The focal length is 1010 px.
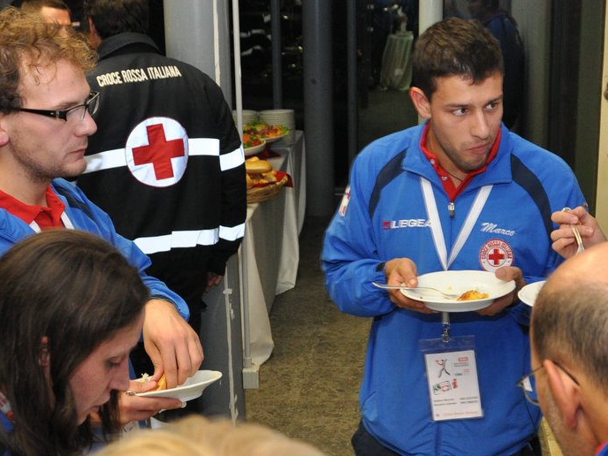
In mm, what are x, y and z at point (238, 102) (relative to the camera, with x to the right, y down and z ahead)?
(-248, -484, 4048)

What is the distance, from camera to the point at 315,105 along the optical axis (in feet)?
32.2

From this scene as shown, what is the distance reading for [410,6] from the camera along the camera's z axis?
10119 mm

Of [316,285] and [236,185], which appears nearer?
[236,185]

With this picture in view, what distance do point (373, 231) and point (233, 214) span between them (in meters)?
1.25

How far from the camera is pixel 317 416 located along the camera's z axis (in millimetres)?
5217

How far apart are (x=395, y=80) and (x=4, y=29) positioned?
26.0ft

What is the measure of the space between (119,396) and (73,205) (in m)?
0.79

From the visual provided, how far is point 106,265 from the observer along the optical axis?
1.86m

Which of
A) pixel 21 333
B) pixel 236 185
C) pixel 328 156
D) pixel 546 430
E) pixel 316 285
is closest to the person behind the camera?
pixel 21 333

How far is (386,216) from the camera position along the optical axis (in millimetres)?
2945

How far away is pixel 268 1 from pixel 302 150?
224 cm

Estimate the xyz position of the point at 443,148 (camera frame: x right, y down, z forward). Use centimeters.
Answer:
(39, -22, 283)

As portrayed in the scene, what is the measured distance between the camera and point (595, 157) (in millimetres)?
7092

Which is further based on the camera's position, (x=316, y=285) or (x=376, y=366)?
(x=316, y=285)

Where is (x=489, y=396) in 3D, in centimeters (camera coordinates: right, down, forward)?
(52, 47, 277)

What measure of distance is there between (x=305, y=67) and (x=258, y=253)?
12.9 ft

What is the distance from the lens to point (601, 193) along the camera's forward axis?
5681mm

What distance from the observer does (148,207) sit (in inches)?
153

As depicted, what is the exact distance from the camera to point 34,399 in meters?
1.80

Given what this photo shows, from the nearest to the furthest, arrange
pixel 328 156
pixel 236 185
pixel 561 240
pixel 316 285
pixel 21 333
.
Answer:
pixel 21 333, pixel 561 240, pixel 236 185, pixel 316 285, pixel 328 156

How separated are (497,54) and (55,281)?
153 centimetres
